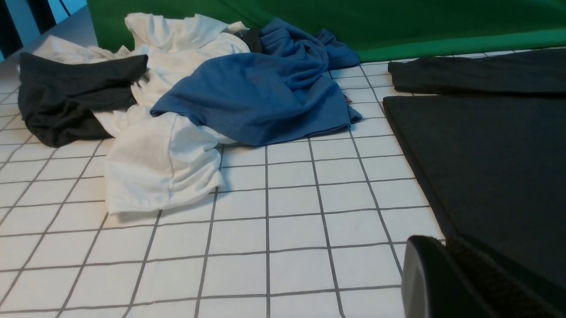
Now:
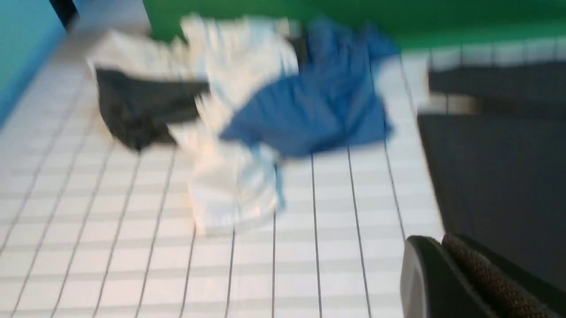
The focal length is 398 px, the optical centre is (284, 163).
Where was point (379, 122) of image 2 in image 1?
[343, 110]
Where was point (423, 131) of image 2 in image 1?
[392, 118]
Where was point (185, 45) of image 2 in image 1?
[131, 49]
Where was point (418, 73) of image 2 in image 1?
[381, 77]
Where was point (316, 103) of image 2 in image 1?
[270, 83]
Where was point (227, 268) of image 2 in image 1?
[140, 256]
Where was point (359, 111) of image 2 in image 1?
[320, 97]
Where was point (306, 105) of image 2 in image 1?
[258, 85]
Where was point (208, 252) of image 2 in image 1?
[120, 238]
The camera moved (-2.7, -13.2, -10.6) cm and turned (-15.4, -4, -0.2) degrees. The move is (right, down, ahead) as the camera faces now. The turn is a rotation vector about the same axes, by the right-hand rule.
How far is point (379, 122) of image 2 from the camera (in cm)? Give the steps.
Match in image 1: (343, 110)
Lens distortion: small
With the camera's turn undone = (343, 110) rotated by (15.4, 4, 0.2) degrees = (378, -7)
Shift in y = -7 − 122 = -129 px
Pixels from centre = -7 − 163 = -170 px
Depth = (focal length × move down − pixels from centre × move ahead) / shift = (398 × (-13.2) − (-170) × (-10.6)) / (-129) = (-5253.6 − 1802) / (-129) = -7055.6 / (-129) = 54.7 cm
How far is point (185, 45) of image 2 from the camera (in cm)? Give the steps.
Match in image 1: (131, 49)
Lens distortion: small
With the camera's turn undone = (131, 49) rotated by (15.4, 4, 0.2) degrees = (146, -75)
Shift in y = -75 − 45 = -120 px
Pixels from centre = -75 − 163 = -238 px
Depth = (focal length × move down − pixels from centre × move ahead) / shift = (398 × (-13.2) − (-238) × (-10.6)) / (-120) = (-5253.6 − 2522.8) / (-120) = -7776.4 / (-120) = 64.8 cm
